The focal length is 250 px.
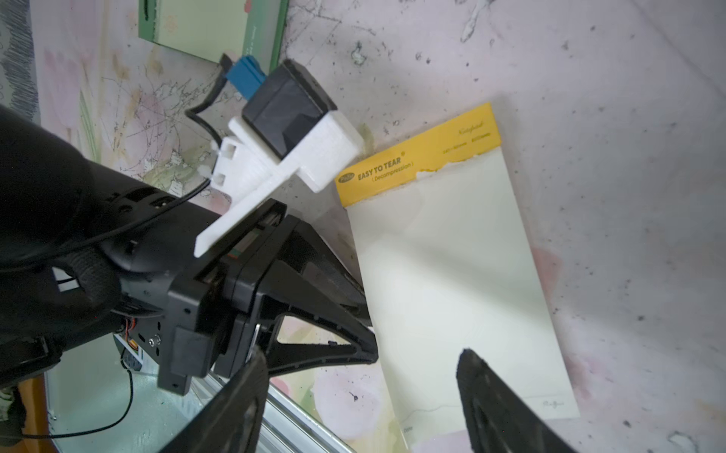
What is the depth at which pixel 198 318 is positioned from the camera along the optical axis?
0.104m

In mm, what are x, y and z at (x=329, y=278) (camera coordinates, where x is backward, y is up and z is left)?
(-168, -34, 19)

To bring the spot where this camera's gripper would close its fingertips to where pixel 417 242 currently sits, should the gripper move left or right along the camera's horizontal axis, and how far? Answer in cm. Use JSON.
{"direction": "right", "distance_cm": 3.4}

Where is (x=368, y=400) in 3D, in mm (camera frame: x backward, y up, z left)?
(-193, -126, -7)

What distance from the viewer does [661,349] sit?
116mm

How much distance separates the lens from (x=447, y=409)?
6.18 inches

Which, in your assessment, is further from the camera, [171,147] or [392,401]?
[171,147]

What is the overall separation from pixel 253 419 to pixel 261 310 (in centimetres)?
4.3

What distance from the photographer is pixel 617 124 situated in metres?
0.111

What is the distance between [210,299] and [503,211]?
0.146 meters

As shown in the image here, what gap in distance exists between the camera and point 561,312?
0.131m

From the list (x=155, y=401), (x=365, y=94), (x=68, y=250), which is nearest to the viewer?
(x=68, y=250)

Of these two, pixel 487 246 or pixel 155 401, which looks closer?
pixel 487 246

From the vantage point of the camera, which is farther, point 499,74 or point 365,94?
point 365,94

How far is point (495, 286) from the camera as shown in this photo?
0.139m

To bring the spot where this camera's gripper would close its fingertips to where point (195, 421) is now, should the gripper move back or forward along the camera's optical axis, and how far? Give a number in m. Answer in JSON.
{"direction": "back", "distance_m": 0.030}

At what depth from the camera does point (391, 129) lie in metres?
0.156

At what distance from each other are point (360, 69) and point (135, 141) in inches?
11.10

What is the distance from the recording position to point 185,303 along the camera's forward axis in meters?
0.100

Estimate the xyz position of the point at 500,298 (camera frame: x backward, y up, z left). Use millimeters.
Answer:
(-139, -38, -77)

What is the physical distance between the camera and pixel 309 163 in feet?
0.353

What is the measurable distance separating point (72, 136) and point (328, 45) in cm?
42.7

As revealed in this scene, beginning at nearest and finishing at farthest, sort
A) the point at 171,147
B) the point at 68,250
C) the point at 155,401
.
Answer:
the point at 68,250 → the point at 171,147 → the point at 155,401

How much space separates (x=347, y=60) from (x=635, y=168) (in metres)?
0.157

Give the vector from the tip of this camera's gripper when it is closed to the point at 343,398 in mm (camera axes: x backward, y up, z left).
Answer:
(-108, -80, 13)

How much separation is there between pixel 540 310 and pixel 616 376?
0.042 meters

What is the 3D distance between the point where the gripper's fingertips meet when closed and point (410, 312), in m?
0.069
